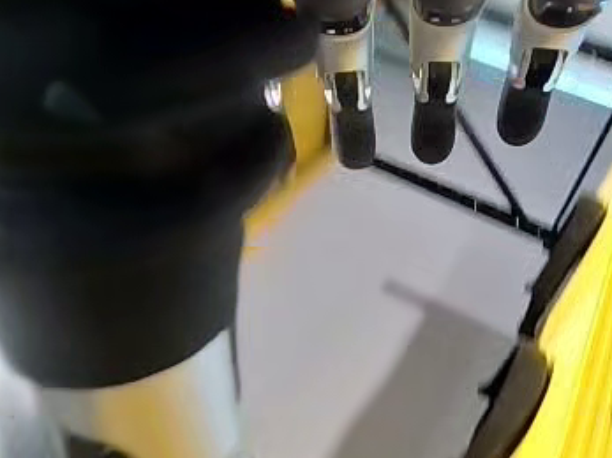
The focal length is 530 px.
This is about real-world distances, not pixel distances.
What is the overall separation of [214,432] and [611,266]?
54.6cm

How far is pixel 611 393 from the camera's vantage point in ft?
1.469

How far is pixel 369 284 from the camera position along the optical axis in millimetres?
1426

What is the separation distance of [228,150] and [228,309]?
0.068 m

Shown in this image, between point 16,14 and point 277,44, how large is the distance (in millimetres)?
22

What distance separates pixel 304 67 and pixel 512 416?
0.568 metres

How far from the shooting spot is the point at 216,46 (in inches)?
2.03

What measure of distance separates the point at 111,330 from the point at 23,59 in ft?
0.144

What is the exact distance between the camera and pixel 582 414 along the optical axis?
0.432 m

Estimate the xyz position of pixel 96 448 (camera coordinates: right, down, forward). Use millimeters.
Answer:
(-57, 61, 159)

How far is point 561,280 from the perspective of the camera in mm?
743

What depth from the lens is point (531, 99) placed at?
0.166 meters

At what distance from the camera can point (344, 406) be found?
1165 millimetres

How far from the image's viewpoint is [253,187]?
0.071 metres

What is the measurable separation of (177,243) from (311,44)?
3.0 centimetres

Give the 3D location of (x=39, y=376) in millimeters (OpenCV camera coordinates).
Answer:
(-57, 32, 127)

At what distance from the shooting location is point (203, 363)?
0.138 m

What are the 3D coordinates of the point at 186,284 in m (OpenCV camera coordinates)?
(-0.017, 0.008, 0.079)
